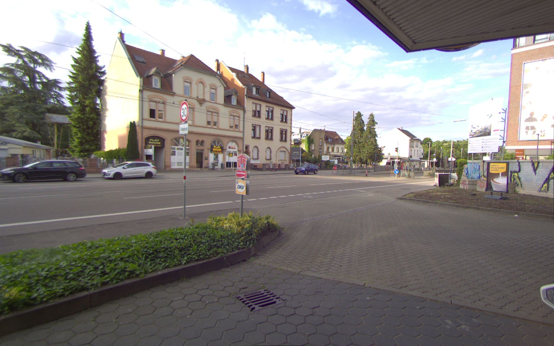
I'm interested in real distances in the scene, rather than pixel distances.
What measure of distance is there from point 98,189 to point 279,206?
950 centimetres

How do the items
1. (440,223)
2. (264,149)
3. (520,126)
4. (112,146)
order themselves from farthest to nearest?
(264,149) > (112,146) > (520,126) > (440,223)

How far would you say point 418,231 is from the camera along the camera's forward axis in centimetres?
689

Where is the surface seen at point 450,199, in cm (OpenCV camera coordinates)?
(688, 95, 1141)

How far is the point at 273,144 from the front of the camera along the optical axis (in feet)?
165

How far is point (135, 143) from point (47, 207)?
969 inches

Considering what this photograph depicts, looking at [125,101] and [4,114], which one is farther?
[4,114]

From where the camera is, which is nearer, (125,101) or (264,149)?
(125,101)

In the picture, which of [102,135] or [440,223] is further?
[102,135]

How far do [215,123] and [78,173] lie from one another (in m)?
21.3

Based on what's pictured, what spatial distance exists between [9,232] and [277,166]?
4080 cm

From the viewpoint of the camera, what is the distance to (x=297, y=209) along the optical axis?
10269mm

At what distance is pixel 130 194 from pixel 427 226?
39.5 ft

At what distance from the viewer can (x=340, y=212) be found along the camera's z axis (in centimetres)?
981

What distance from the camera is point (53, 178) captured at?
70.6 feet

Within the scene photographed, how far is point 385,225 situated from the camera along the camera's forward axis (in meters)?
7.65

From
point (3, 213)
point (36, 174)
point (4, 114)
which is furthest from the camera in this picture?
point (4, 114)

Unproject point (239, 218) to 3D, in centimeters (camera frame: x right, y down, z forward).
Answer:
(-81, 86, 586)

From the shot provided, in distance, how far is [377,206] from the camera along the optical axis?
442 inches

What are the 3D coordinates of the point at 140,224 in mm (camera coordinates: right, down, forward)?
(-3552, 1213, 7305)

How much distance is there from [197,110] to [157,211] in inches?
1222

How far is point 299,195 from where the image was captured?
1453 cm

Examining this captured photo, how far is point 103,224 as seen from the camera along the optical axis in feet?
23.3
